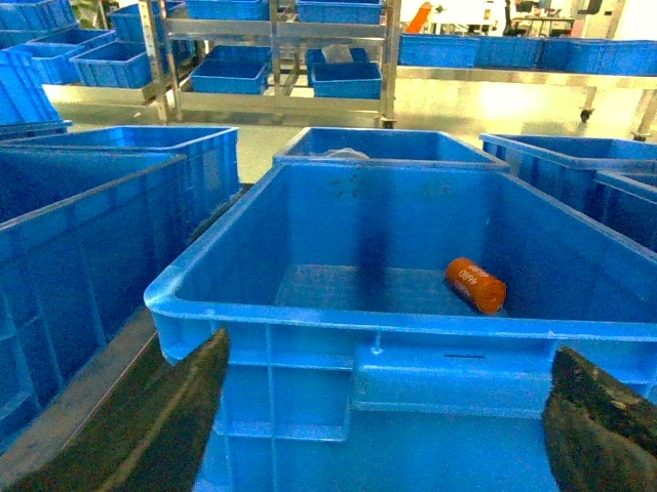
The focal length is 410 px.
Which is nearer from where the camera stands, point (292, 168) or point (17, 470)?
point (17, 470)

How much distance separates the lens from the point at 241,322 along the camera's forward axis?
187 millimetres

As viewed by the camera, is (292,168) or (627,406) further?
(292,168)

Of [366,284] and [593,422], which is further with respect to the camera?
[366,284]

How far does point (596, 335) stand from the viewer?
18.2 cm

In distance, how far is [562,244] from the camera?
0.39 m

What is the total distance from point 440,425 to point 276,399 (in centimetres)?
8.4

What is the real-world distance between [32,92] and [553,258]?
111.7cm

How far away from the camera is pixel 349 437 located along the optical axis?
21.5 centimetres

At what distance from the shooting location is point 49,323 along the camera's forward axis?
337 millimetres

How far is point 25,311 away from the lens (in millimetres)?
309

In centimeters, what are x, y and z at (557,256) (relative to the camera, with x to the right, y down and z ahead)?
(21.1, 0.2, 39.3)

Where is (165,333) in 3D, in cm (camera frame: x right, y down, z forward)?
(-8.4, 3.9, 20.4)

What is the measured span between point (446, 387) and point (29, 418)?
32.2cm

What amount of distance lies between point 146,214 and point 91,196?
11.0 cm

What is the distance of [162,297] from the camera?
0.20 meters

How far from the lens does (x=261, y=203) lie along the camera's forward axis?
1.382ft
